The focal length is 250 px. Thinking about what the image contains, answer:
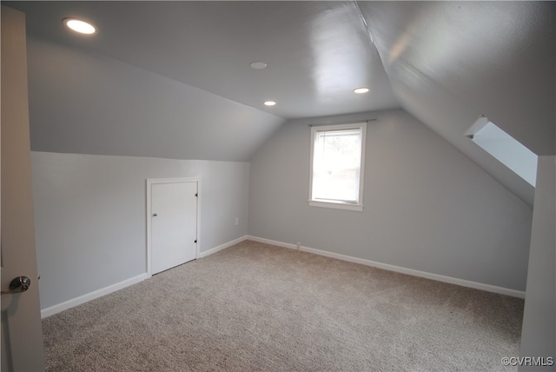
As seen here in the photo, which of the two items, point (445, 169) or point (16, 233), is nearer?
point (16, 233)

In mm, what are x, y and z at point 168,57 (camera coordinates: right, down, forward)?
(-819, -963, 1851)

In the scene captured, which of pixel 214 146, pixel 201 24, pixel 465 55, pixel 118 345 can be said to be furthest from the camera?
pixel 214 146

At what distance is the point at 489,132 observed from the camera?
6.75 ft

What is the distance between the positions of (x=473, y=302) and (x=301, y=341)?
206cm

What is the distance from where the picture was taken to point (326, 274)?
335 centimetres

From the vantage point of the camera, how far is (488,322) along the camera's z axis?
7.72 feet

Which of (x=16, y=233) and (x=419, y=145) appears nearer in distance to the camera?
(x=16, y=233)

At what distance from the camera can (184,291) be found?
2795 mm

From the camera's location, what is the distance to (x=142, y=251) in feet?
10.0

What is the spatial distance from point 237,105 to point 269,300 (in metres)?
2.37

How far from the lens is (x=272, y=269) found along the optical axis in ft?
11.3

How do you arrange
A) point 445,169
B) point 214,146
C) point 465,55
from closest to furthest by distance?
point 465,55
point 445,169
point 214,146

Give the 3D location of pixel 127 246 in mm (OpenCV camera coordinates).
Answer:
(-1769, 708, 2891)

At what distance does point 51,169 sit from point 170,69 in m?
1.44

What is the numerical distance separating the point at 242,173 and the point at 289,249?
1634 millimetres

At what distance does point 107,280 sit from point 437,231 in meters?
4.00

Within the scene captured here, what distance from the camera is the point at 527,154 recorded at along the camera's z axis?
6.75 ft

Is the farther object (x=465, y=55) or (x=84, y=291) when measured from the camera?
(x=84, y=291)

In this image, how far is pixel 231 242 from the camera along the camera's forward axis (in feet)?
14.7

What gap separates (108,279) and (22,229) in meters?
2.00

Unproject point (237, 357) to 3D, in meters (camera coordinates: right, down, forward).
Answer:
(-0.30, 1.28, 1.84)

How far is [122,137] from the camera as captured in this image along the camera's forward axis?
2.58m
